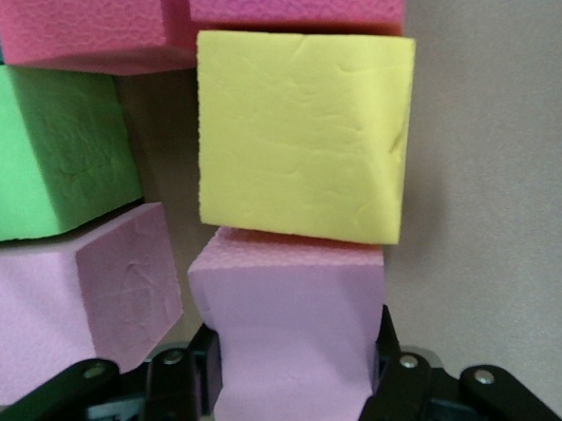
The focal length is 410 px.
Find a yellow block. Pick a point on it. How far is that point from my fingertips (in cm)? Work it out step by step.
Where the fingertips would meet: at (301, 337), depth ≈ 16.4 cm
Yellow block: at (304, 114), depth ≈ 11.5 cm
Forward = object depth - fingertip depth = 11.5 - 16.4 = -4.9 cm
Right of the fingertips ≈ 0.4 cm
Down from the fingertips ≈ -8.1 cm
Total distance = √(forward² + right² + down²) = √((-4.9)² + 0.4² + (-8.1)²) = 9.5 cm
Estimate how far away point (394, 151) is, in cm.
11.3
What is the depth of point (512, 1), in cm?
15.0
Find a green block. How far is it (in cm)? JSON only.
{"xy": [60, 163], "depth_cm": 14.6}
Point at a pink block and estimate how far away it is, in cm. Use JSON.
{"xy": [90, 293], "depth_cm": 14.4}
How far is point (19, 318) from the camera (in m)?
0.142
